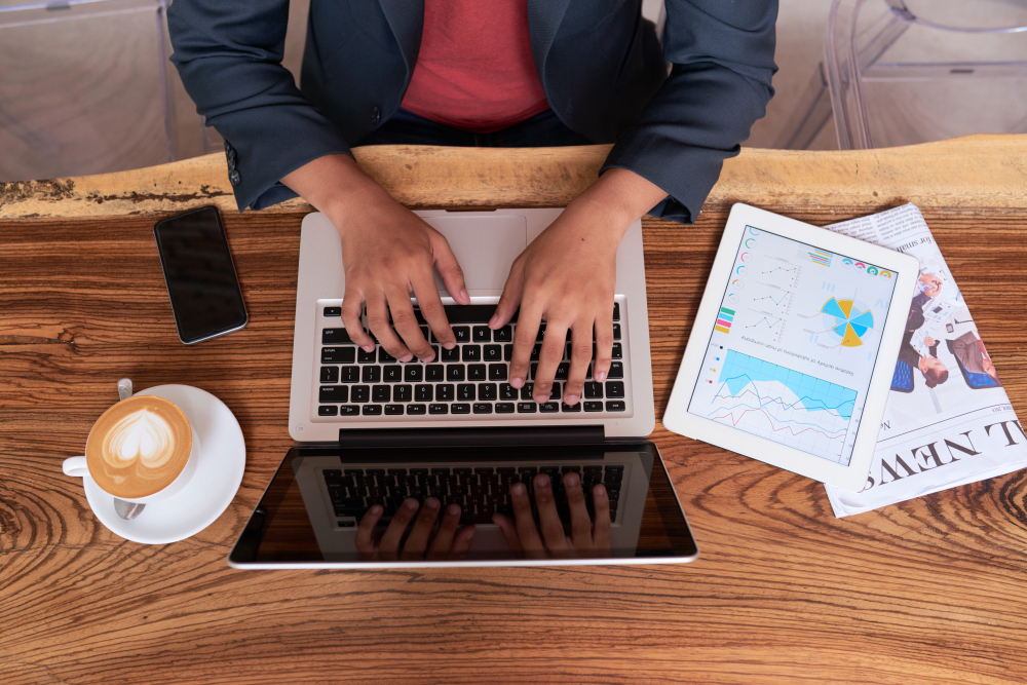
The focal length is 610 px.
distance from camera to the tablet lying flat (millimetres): 564
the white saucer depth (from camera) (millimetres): 526
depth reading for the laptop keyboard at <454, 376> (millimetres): 553
